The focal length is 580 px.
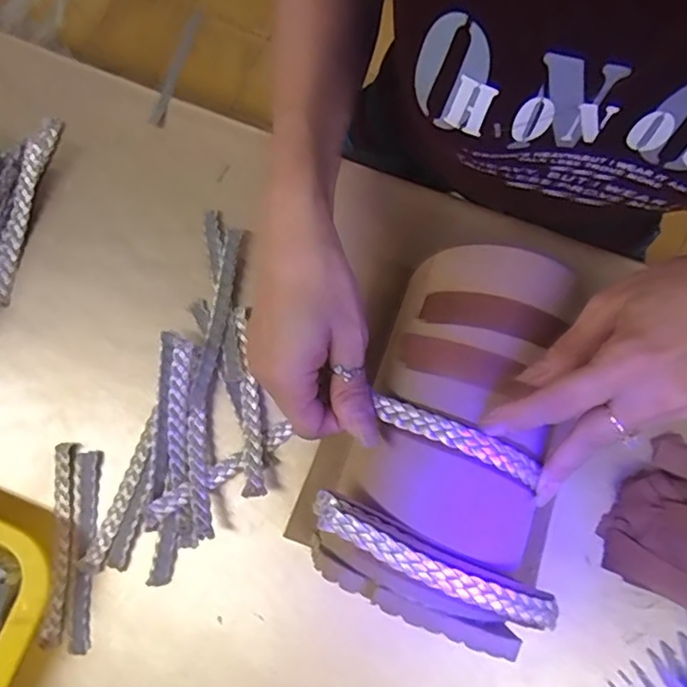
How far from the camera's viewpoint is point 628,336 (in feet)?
0.854

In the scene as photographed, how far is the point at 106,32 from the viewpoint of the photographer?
132.2 cm

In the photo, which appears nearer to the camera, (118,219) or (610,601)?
(610,601)

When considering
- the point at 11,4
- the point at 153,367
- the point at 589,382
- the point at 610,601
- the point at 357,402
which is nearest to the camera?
the point at 589,382

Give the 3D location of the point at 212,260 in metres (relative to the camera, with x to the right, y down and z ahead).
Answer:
(-0.099, -0.063, 0.439)

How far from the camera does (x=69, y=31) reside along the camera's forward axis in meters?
1.256

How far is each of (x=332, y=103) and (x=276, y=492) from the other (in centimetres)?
25.8

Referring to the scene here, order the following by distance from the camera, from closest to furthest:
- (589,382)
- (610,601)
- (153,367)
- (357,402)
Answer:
(589,382) → (357,402) → (610,601) → (153,367)

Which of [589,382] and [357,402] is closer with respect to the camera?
[589,382]

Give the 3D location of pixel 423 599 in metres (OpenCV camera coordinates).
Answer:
(0.039, 0.123, 0.279)

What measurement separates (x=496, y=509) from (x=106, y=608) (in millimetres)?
274

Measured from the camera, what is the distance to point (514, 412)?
28.0 cm

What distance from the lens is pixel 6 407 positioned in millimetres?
432

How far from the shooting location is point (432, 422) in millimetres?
300

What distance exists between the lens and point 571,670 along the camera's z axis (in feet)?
1.225

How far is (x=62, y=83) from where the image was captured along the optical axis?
488mm

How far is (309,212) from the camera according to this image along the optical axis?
30.7cm

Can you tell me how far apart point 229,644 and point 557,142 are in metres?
0.365

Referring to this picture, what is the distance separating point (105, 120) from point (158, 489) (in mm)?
305

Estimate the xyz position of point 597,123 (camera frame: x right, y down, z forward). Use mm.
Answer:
(114, -99, 262)

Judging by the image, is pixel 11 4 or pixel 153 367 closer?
pixel 153 367

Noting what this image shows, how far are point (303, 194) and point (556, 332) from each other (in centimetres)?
15.2
